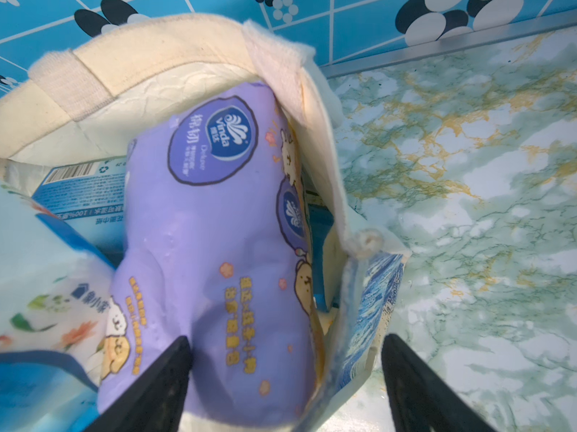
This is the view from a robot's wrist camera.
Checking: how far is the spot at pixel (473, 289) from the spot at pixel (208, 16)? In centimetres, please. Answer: 37.1
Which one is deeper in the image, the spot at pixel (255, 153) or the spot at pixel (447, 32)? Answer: spot at pixel (447, 32)
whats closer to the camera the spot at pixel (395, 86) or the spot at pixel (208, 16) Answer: spot at pixel (208, 16)
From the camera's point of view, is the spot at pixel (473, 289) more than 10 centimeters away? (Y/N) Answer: Y
